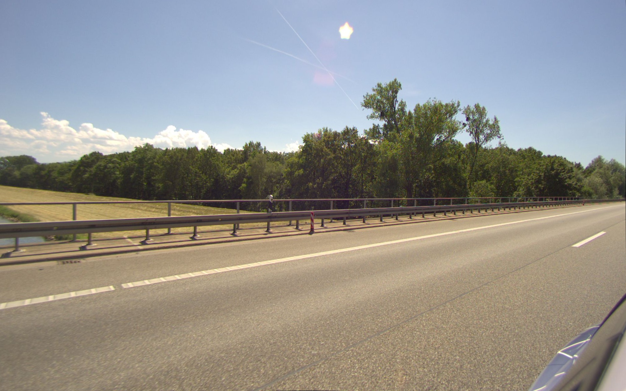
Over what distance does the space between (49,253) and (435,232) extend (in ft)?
37.3

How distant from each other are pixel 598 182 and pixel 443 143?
150ft

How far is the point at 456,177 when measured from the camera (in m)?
68.1

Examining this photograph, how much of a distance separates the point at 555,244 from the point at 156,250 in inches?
428

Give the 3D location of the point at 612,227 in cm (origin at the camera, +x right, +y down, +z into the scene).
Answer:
(1296, 149, 1380)

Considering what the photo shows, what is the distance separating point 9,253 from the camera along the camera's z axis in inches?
274

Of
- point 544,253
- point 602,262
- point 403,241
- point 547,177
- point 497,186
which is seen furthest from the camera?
point 497,186

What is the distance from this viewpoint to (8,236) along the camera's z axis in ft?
22.3

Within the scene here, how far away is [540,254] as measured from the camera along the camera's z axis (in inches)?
303

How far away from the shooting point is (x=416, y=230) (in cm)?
1273

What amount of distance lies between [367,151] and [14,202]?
2972 inches

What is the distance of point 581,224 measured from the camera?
616 inches

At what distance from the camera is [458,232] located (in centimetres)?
1210

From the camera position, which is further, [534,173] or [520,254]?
[534,173]

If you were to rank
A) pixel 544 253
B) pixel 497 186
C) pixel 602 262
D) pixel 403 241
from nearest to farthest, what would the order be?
pixel 602 262 → pixel 544 253 → pixel 403 241 → pixel 497 186

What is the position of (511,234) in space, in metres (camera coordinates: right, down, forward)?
(7.32, 1.47, 11.67)

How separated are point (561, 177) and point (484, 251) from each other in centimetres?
7258

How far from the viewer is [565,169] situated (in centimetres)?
6436

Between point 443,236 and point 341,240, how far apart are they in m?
3.72

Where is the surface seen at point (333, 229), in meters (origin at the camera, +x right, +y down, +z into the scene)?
(0.93, 1.40, 12.34)

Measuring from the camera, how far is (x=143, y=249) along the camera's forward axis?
7.97m

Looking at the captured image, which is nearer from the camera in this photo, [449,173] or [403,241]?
[403,241]

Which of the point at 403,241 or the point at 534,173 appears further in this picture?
the point at 534,173
